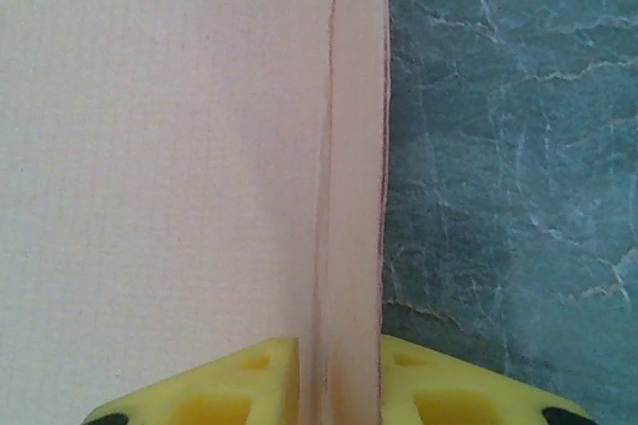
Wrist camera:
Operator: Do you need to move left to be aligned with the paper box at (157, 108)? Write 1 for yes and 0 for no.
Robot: 1
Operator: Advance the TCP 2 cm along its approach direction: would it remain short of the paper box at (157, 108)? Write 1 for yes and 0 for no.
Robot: 1
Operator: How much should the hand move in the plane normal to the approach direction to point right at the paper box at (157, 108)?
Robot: left 4.1 cm, up 3.6 cm
